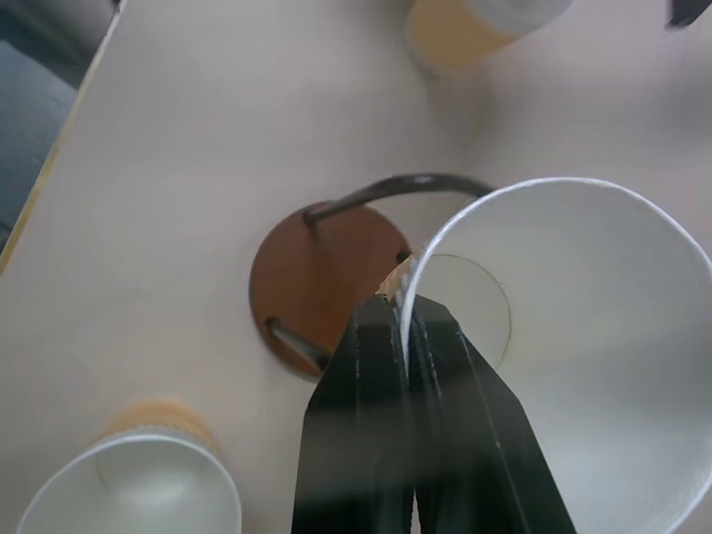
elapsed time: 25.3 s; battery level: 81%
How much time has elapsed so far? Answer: 25.3 seconds have elapsed.
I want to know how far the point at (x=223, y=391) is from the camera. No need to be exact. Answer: roughly 10in
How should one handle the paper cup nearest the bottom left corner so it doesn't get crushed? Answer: Grip it gently, without squeezing hard.
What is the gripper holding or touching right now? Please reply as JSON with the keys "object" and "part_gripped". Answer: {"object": "paper cup", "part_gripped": "rim"}
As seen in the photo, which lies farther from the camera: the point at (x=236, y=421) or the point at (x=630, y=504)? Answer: the point at (x=236, y=421)
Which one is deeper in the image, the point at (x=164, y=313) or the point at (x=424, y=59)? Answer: the point at (x=424, y=59)
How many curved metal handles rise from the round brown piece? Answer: There is one curved metal handle on it.
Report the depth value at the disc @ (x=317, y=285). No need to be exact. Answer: roughly 10in
